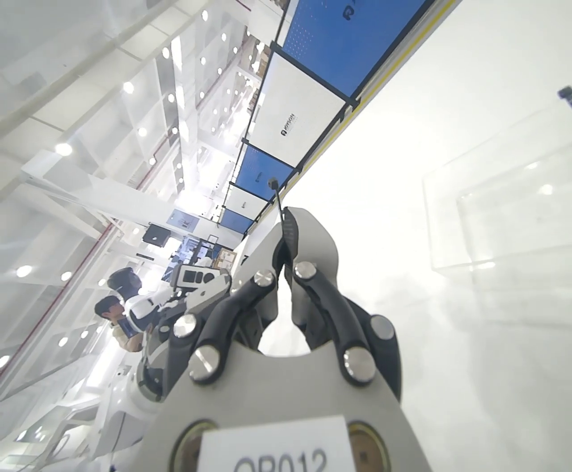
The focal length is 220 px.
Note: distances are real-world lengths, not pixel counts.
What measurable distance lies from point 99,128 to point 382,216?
749.2 centimetres

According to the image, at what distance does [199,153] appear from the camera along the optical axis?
7.256 m

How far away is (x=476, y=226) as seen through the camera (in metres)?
0.167

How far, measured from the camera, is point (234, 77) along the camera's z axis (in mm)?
7149

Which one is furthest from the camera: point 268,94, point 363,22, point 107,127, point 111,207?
point 107,127

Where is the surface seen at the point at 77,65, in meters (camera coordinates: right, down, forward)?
(-4.938, -3.721, 4.561)

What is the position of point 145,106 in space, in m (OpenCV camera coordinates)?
(-4.348, -3.625, 6.003)

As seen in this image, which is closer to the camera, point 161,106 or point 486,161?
point 486,161

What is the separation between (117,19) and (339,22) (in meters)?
6.605

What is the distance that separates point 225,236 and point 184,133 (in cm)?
439.2

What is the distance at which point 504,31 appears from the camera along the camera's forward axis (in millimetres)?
216

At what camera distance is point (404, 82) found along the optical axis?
0.368 meters

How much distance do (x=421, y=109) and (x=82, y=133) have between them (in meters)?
7.253

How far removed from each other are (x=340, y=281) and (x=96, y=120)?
24.151 feet

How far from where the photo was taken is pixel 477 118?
0.679ft

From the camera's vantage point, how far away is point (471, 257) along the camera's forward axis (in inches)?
6.33

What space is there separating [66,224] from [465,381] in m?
8.495

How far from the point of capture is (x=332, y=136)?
8.095 feet

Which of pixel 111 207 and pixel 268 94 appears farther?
pixel 111 207

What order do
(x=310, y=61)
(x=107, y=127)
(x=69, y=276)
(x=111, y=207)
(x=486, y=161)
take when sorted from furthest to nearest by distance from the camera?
(x=69, y=276), (x=107, y=127), (x=111, y=207), (x=310, y=61), (x=486, y=161)

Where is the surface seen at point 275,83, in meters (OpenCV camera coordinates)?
(-0.151, -1.604, 2.260)

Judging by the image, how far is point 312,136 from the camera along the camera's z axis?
106.89 inches

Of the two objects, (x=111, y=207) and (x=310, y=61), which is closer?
(x=310, y=61)
